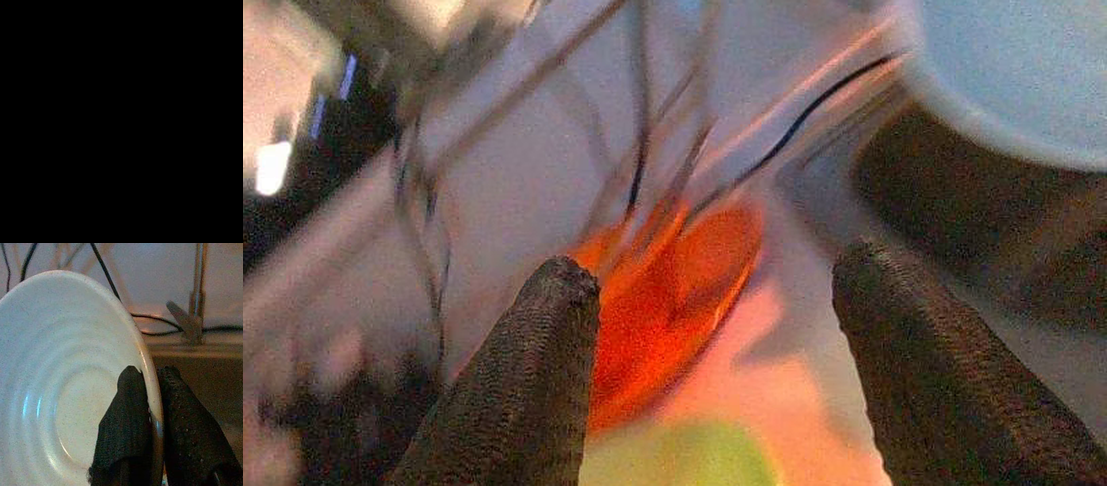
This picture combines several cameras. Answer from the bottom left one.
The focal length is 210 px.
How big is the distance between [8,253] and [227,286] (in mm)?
413

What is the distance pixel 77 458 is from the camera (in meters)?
0.138

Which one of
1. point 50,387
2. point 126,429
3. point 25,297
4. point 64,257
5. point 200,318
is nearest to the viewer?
point 126,429

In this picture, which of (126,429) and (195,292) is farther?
(195,292)

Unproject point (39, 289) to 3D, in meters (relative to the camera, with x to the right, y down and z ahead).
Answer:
(-0.049, -0.045, 0.123)

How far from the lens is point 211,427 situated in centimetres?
6.0

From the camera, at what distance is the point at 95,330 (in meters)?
0.126

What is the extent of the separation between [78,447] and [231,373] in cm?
27.8

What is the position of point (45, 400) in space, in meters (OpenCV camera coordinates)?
(-0.058, 0.028, 0.161)

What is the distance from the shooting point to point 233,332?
1.182 ft

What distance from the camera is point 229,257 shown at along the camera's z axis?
31.6 centimetres

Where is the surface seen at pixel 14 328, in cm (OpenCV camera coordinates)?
(-7.6, -2.6, 14.9)

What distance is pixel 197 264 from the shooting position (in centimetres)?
32.8

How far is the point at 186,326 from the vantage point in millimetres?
326

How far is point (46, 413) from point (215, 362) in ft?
0.881

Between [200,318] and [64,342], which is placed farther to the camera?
[200,318]

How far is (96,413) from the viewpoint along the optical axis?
13.3 centimetres

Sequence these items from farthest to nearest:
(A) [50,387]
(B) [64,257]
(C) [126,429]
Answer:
(B) [64,257], (A) [50,387], (C) [126,429]

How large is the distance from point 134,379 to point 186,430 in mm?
27

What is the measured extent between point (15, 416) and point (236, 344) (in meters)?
0.347

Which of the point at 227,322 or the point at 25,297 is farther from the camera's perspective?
the point at 227,322

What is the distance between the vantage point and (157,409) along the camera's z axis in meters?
0.068

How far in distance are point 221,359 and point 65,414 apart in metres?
0.266
